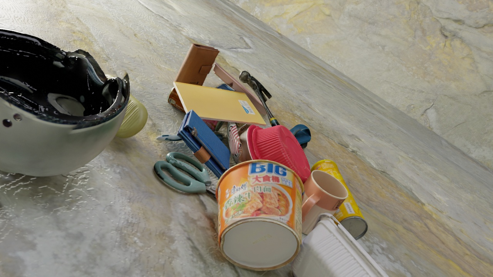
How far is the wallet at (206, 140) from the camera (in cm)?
73.2
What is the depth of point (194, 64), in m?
1.006
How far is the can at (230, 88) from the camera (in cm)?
97.5
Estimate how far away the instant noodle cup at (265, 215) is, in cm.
55.3
